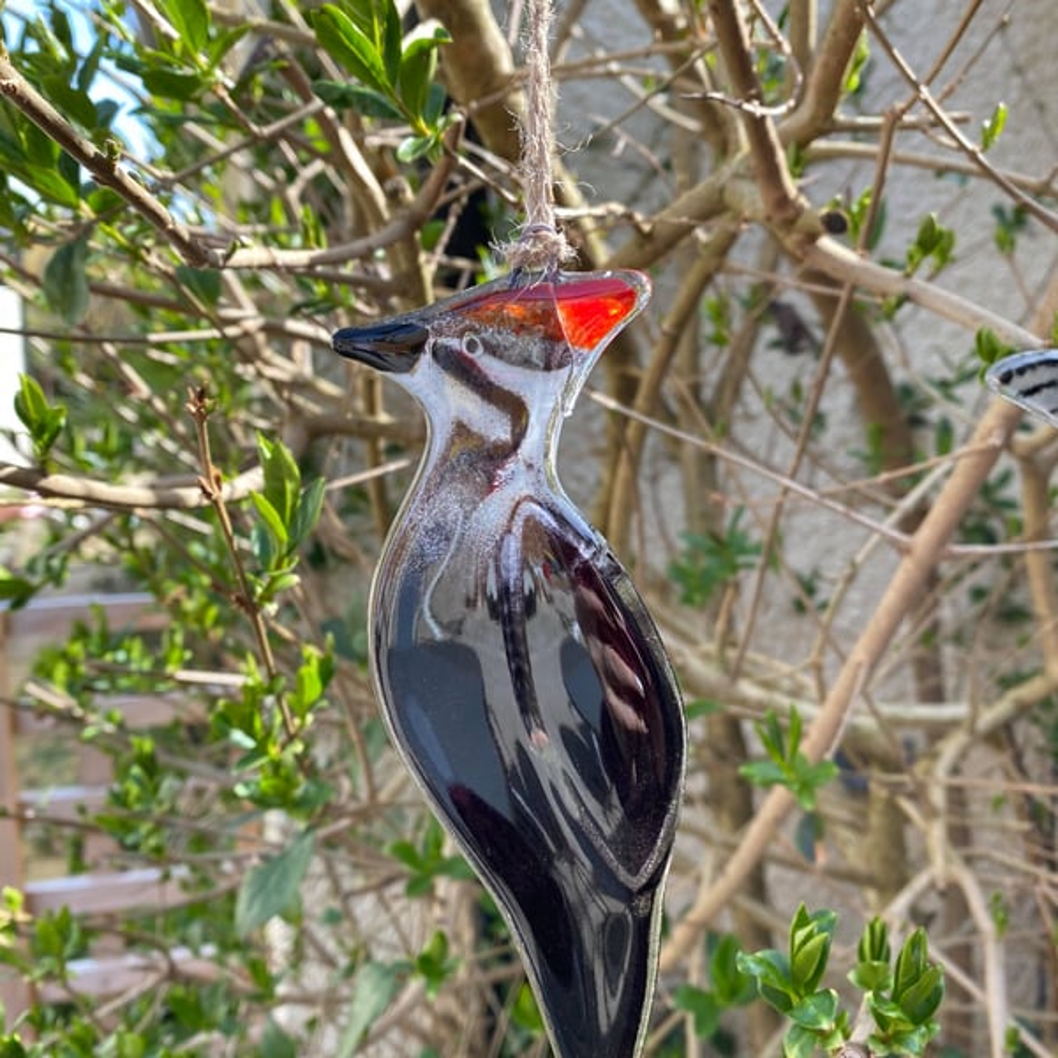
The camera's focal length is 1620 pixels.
Next: depth of the thin twig at [230, 542] minus depth of the black glass beak at [383, 344].
a. 6 cm
b. 3 cm
a

Is the woodpecker figurine nearer the camera than the green leaf at [274, 886] is?
a. No
b. Yes
b

Estimate, in the real 3D scene, the distance from the black glass beak at [383, 344] to the thin twig at [230, 542].
a. 8 cm
b. 13 cm
a

From the camera, how far is pixel [208, 67]?
a. 136 cm
b. 73 cm
c. 39 cm
d. 255 cm
c

